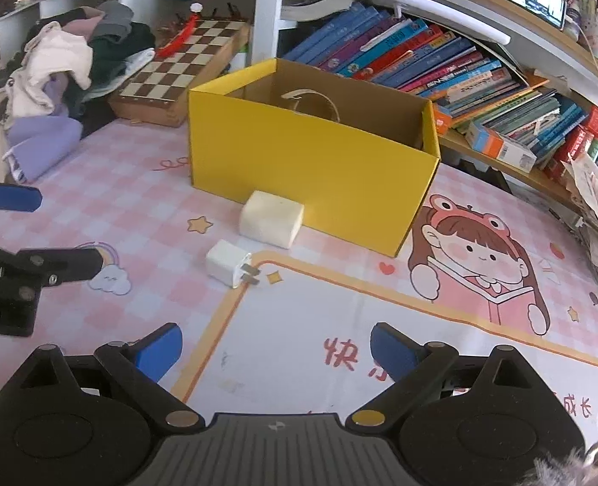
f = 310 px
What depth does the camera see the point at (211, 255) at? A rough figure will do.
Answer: 25 centimetres
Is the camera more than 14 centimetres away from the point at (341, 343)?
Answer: Yes
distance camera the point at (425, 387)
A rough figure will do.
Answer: 7 centimetres
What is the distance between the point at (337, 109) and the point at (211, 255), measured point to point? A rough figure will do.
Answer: 31 centimetres
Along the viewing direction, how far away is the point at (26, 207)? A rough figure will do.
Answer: 16 centimetres
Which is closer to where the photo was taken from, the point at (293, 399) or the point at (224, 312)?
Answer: The point at (293, 399)
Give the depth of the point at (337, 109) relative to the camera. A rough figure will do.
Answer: 44 centimetres
